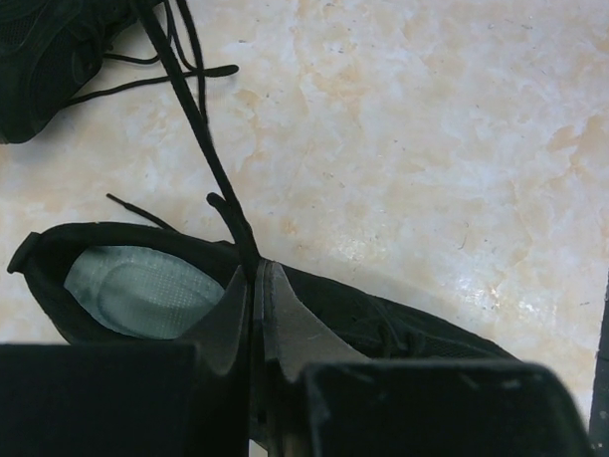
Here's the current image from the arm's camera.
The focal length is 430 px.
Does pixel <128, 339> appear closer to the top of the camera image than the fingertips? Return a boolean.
False.
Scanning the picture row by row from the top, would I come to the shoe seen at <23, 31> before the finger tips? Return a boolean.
True.
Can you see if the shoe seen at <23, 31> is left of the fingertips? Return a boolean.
true
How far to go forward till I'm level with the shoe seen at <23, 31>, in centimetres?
Around 17.2 centimetres forward.
